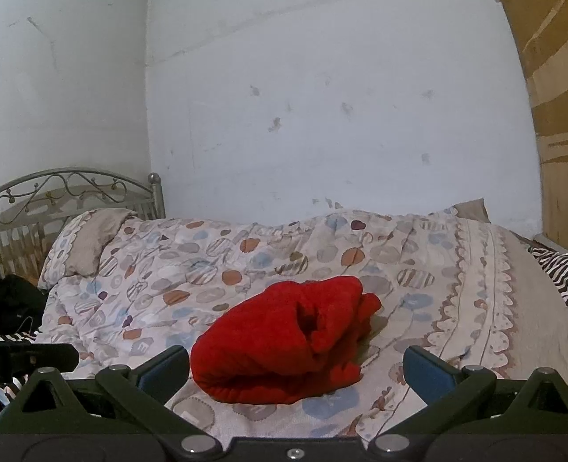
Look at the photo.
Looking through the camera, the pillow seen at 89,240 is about 103.8 cm away.
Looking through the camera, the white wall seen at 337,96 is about 162.2 cm away.
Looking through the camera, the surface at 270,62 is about 173.5 cm away.
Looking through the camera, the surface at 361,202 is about 165.6 cm away.
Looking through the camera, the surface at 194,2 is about 187.1 cm away.
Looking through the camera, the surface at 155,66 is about 205.9 cm away.
